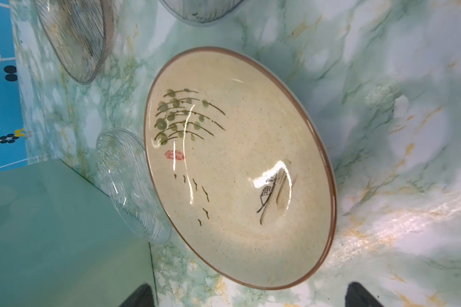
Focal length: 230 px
I'm trying to figure out the layout here. Is the cream plate at [239, 169] on the left or the right of the mint-green plastic bin at [32, 259] in the photo?
A. right B. left
A. right
Image question: is the mint-green plastic bin at [32, 259] up or down from the cream plate at [239, 169]?
A. up B. down
B. down
